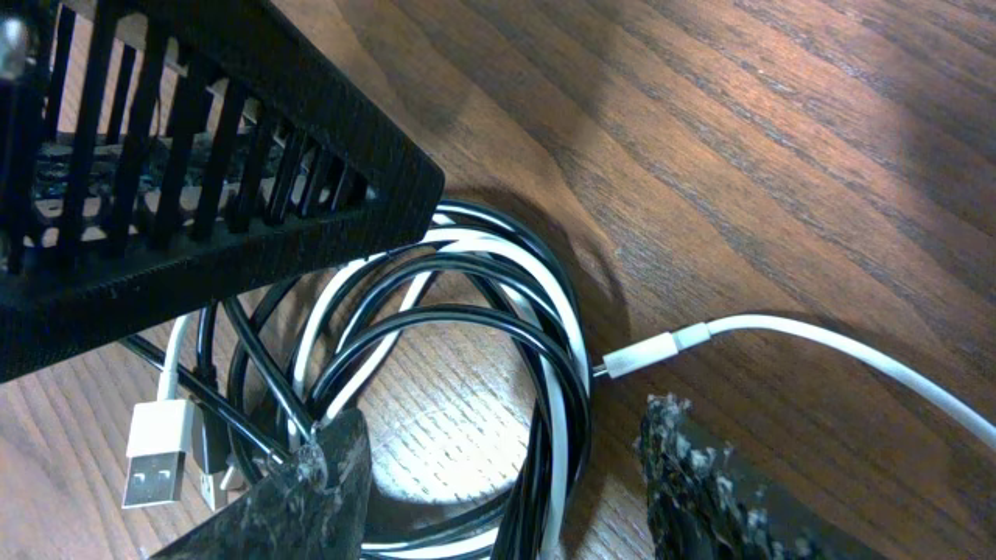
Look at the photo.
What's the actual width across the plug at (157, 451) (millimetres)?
Roughly 15 millimetres.
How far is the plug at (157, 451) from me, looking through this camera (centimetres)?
About 13.4 centimetres.
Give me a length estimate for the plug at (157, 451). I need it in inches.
I'd say 1.0 inches.
